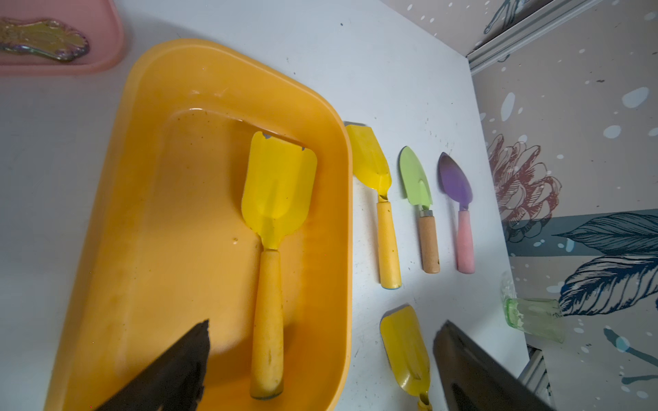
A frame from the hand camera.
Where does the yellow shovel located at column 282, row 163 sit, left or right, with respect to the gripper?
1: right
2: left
2
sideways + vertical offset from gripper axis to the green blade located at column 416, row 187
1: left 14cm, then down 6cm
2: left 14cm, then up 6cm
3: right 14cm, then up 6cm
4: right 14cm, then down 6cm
4
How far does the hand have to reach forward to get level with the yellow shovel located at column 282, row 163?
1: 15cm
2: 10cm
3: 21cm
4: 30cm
1
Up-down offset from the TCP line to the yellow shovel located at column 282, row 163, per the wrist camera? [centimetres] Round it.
up 2cm
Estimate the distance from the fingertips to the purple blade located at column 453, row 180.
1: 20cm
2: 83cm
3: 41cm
3
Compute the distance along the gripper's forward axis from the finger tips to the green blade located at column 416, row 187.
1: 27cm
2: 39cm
1
